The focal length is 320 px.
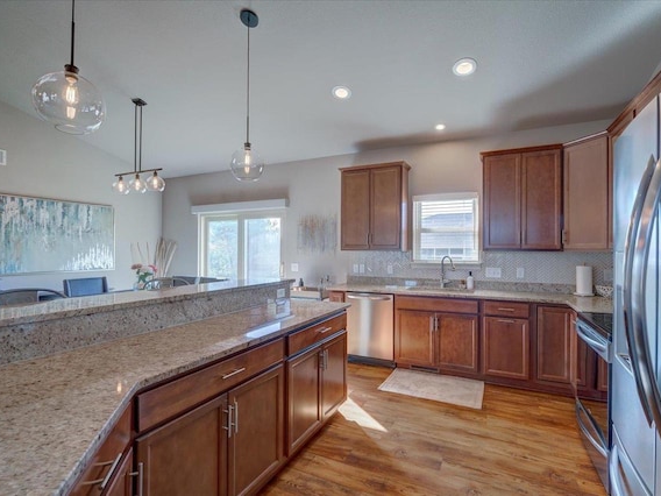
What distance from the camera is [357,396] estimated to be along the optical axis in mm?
3060

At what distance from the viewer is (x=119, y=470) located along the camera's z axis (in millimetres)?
1052

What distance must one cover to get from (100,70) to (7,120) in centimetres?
202

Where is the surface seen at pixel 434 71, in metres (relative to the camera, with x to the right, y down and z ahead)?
(0.94, -1.57, 2.86)

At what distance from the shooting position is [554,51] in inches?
98.3

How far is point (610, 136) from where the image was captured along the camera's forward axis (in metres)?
2.74

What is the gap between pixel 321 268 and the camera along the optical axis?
4.87m

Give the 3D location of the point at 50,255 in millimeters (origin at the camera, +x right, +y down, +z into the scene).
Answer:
(-3920, 106, 4727)

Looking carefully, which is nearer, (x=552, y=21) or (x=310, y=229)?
(x=552, y=21)

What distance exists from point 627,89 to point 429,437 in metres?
3.45

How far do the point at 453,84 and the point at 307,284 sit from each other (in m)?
3.26

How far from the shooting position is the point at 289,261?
5172 mm

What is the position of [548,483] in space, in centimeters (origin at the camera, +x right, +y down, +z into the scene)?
(131, 141, 188)

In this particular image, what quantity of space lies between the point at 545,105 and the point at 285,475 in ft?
12.7

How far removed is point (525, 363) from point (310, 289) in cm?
277

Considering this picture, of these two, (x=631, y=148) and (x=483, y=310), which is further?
(x=483, y=310)

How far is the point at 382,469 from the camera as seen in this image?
2037mm

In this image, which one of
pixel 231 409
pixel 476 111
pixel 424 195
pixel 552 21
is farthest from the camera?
pixel 424 195

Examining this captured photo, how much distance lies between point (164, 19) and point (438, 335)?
386 cm

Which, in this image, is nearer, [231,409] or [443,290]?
[231,409]

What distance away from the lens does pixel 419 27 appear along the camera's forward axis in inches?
95.5

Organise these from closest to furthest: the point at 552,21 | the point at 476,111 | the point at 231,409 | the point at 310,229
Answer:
the point at 231,409 < the point at 552,21 < the point at 476,111 < the point at 310,229

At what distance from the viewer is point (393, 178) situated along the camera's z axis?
3.97 meters
